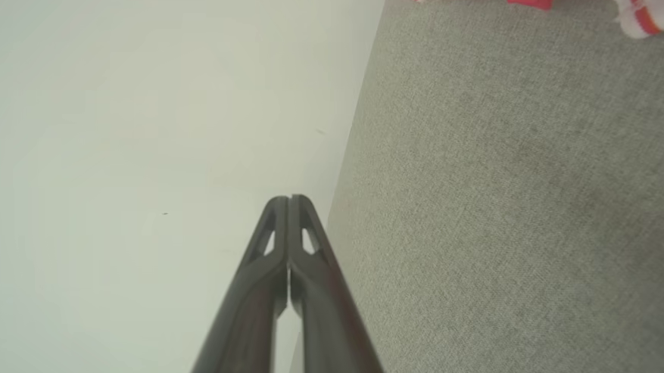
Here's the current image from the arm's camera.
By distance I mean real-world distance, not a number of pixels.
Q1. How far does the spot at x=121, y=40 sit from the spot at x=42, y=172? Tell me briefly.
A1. ~0.199 metres

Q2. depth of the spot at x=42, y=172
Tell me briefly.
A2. 0.434 metres.

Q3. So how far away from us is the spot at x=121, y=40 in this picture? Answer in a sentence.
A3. It's about 0.395 metres away.

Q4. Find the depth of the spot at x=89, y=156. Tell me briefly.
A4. Estimated at 0.438 metres.

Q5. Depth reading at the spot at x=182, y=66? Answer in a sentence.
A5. It's about 0.421 metres away.

